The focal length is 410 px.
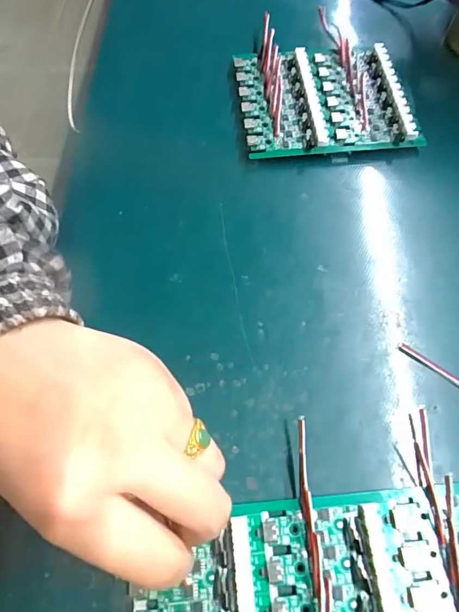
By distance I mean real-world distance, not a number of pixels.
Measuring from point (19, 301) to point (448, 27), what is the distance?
0.373 meters

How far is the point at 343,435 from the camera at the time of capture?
21.8cm

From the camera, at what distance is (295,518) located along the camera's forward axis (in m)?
0.199

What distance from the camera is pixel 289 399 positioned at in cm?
22.4

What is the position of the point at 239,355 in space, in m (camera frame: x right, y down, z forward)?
(0.005, 0.029, 0.235)

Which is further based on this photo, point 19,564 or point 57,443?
point 19,564

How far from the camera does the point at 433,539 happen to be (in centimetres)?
19.5

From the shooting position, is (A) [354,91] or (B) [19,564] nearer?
(B) [19,564]

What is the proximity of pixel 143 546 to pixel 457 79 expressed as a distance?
40.3 cm

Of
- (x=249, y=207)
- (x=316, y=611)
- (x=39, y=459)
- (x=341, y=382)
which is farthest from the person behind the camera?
(x=249, y=207)

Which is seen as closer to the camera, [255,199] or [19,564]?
[19,564]

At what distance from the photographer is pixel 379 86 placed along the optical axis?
30.0 centimetres

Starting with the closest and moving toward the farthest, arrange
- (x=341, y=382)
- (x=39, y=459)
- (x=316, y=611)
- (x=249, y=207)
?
(x=39, y=459), (x=316, y=611), (x=341, y=382), (x=249, y=207)

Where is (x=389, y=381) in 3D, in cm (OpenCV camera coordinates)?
(9.0, 4.2, 22.9)

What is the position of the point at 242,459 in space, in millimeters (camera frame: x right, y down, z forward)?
(7, 80, 213)

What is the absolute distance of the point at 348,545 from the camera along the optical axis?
19.4 centimetres

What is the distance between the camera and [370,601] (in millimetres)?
185

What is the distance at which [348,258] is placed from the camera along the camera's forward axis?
0.258 m

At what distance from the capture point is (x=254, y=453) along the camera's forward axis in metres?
0.214

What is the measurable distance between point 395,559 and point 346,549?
0.023 meters

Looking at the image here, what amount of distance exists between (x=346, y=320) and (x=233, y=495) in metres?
0.116

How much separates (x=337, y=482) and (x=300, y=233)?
147 millimetres
